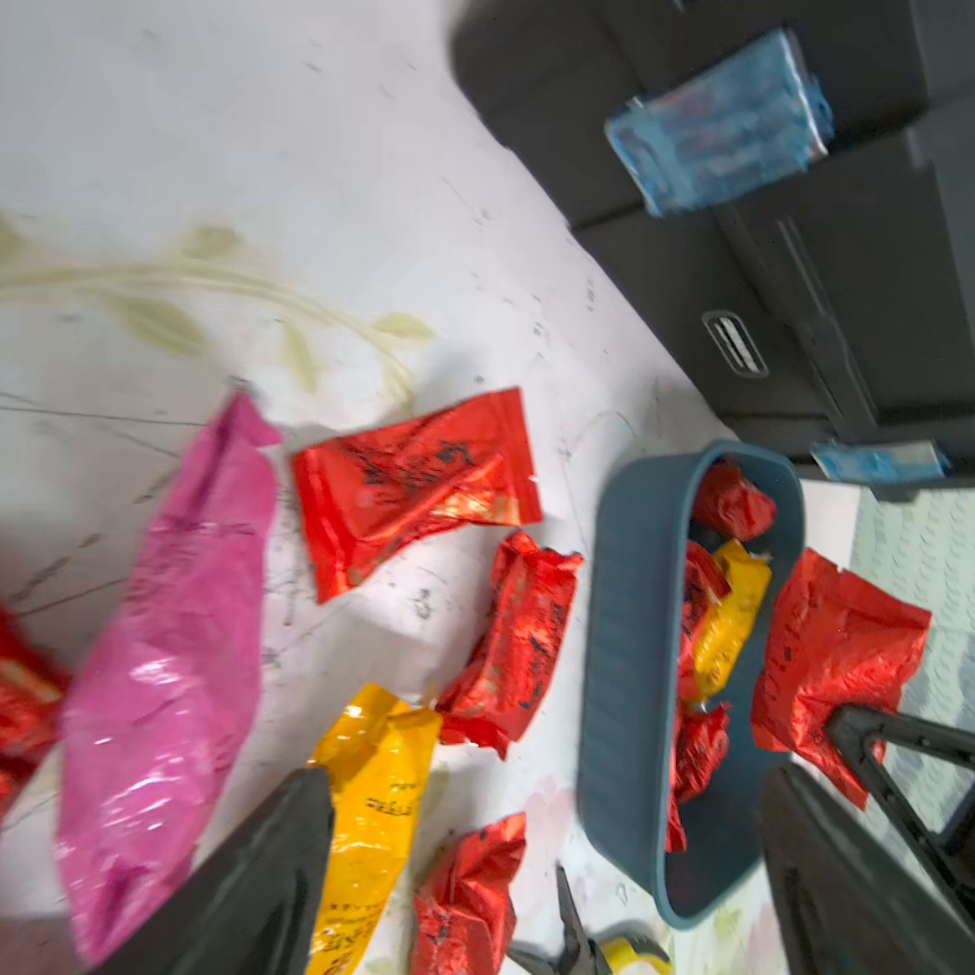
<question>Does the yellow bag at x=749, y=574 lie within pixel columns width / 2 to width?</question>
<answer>yes</answer>
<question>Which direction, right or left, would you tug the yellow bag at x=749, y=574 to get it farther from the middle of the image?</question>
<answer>right</answer>
